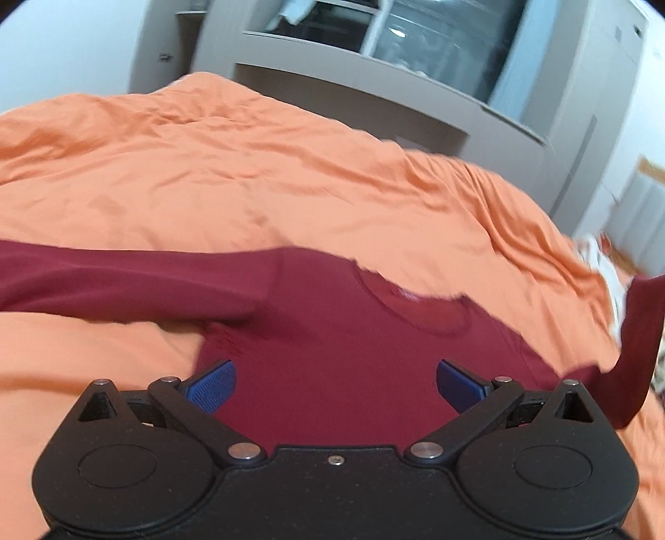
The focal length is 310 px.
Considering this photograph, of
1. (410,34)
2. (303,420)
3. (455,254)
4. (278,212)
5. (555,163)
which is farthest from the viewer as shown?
(410,34)

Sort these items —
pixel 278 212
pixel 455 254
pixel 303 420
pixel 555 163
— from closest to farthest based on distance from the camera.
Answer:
pixel 303 420, pixel 278 212, pixel 455 254, pixel 555 163

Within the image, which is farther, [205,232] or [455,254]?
[455,254]

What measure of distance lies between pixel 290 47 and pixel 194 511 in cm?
181.0

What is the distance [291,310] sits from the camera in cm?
31.3

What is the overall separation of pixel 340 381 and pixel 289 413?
0.057 m

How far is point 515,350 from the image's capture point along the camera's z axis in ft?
1.278

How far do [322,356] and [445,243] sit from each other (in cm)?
42.5

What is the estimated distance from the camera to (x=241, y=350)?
267 mm

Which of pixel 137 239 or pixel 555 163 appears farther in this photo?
pixel 555 163

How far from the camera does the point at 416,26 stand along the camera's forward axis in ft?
5.669

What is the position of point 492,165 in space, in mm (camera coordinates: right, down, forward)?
(887, -701, 1535)

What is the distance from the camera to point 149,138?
579 mm

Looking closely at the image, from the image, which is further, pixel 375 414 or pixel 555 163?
pixel 555 163

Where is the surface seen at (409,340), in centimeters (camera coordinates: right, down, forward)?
(7.8, 5.8, 33.1)

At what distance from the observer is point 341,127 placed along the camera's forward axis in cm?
90.4

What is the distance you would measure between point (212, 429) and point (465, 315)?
408mm

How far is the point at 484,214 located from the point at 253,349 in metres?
0.718

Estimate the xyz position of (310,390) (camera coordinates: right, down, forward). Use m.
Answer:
(-0.023, 0.086, 0.252)

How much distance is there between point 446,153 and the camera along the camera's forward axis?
64.52 inches

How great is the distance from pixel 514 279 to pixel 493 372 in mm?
363

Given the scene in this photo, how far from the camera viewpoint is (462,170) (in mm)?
803

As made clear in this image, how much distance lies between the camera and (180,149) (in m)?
0.592
